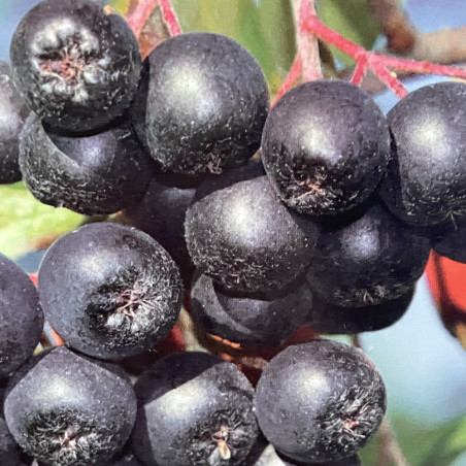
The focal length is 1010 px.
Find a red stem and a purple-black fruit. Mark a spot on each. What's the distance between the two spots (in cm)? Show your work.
Red stem: at (290, 78), depth ≈ 7.9 cm
Purple-black fruit: at (109, 290), depth ≈ 6.9 cm
Offset in the image plane ≈ 2.1 cm
Depth offset = 7.9 − 6.9 = 1.0 cm
Straight-line distance = √(offset in the image plane² + depth offset²) = √(2.1² + 1.0²) = 2.3 cm
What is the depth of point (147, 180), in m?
0.075
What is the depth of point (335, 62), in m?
0.088
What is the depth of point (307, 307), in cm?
8.0
